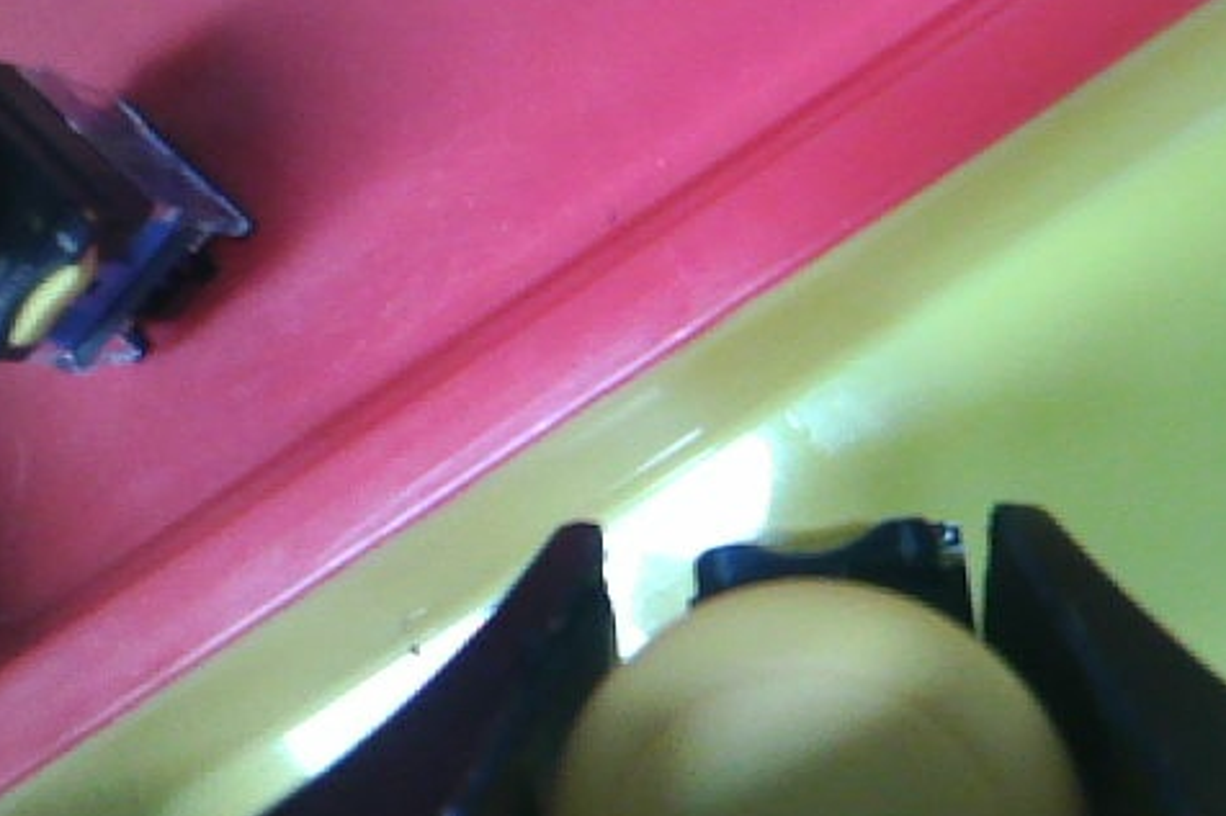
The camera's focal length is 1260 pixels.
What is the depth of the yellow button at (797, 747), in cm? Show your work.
True size ≈ 3.4 cm
Edge pixels: (567, 747), (1065, 747)
Apparent size = 1065 - 567 = 498 px
Depth = focal length × true size / apparent size = 1260 × 3.4 / 498 = 8.6 cm
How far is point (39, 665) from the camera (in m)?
0.17
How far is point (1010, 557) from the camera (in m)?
0.10
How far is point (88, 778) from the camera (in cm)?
17.1
